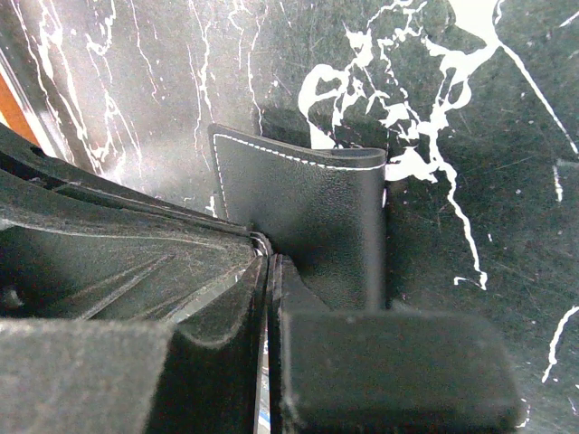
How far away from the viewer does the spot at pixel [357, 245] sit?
120 mm
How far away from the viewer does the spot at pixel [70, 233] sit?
95 mm
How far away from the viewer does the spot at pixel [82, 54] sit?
201 mm
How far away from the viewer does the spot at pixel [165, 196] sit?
222 mm
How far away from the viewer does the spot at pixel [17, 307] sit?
101 mm
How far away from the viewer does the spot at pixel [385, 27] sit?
96 mm
